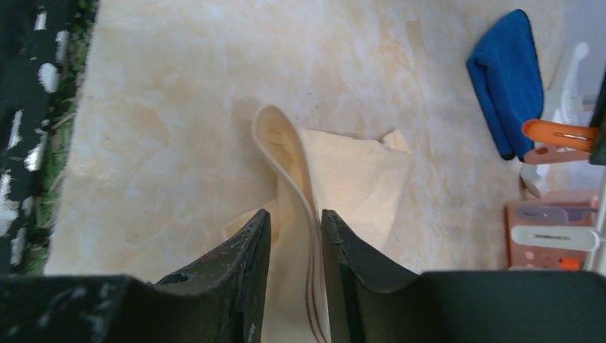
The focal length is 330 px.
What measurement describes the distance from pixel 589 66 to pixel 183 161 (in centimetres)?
73.6

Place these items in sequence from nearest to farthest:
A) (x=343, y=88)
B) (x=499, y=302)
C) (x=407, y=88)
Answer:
(x=499, y=302) < (x=343, y=88) < (x=407, y=88)

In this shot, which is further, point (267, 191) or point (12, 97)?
point (267, 191)

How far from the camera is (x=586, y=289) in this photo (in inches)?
1.30

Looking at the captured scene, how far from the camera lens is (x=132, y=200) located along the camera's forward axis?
15.5 cm

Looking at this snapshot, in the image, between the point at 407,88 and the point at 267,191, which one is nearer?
the point at 267,191

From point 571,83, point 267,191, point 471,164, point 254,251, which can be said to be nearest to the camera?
point 254,251

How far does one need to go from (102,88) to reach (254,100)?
7.9cm

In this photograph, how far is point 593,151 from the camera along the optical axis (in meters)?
0.214

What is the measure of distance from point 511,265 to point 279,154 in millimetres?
370

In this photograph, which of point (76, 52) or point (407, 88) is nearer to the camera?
point (76, 52)

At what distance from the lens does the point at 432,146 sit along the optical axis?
0.311m

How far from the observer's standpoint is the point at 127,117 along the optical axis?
0.156 m

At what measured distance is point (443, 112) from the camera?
326 millimetres

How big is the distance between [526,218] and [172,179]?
1.177 feet

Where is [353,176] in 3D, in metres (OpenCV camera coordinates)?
(0.035, 0.003, 0.228)

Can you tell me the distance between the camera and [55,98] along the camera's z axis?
13.9 cm

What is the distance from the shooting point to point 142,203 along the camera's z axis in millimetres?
158

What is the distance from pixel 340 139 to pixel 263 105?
5.9 centimetres

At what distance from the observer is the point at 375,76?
0.267 metres

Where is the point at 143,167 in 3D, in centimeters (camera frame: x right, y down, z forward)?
(-7.8, -0.2, 15.9)

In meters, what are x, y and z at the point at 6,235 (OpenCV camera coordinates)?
(-0.116, 0.025, 0.127)

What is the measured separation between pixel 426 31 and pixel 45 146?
1.052ft
